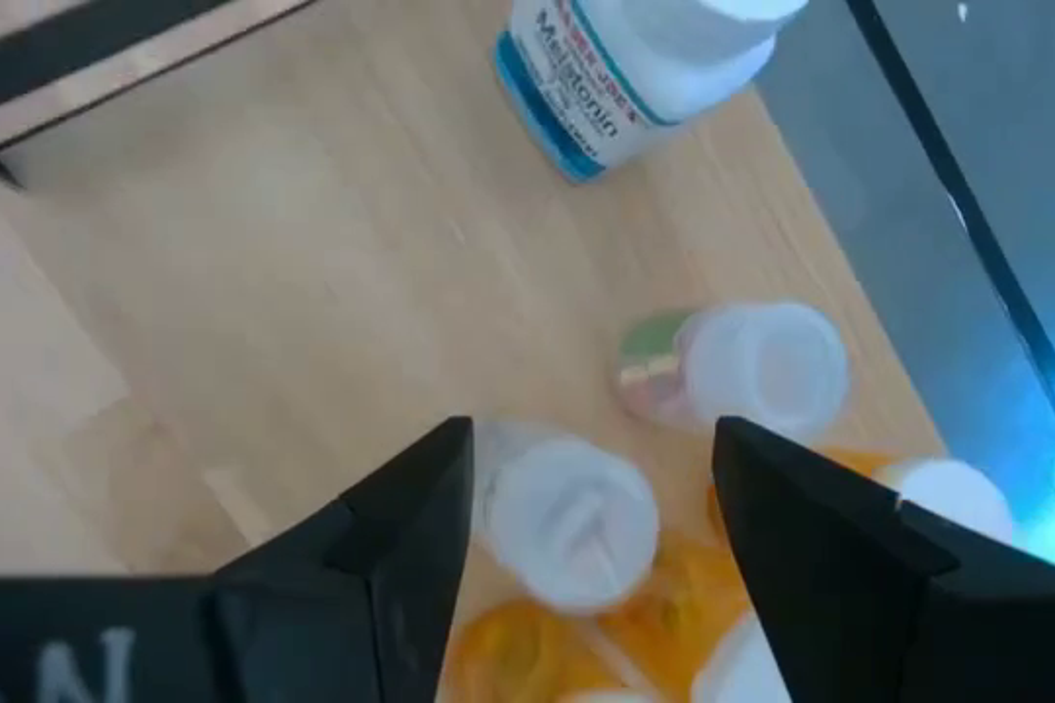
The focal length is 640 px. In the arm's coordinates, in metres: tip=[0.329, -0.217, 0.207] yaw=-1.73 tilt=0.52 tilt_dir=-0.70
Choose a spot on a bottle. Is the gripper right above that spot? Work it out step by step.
Bottle: pixel (616, 67)
Where the gripper would land: (492, 436)
Offset right in the picture ~ 0.013 m
Offset up in the picture ~ 0.081 m
Picture right, in the arm's axes = (cos(yaw), sin(yaw)) = (cos(-1.73), sin(-1.73)) = (-0.159, -0.987)
Picture up, in the arm's axes = (-sin(yaw), cos(yaw)) = (0.987, -0.159)
Move = offset right * picture right + offset up * picture up = 0.013 * (-0.159, -0.987) + 0.081 * (0.987, -0.159) = (0.078, -0.026) m
Goal = tip + move = (0.329, -0.217) + (0.078, -0.026) = (0.407, -0.243) m
Length of the move = sqrt(0.078**2 + (-0.026)**2) = 0.082 m
Lined up (within 0.02 m)? 0.082 >= 0.02, so no
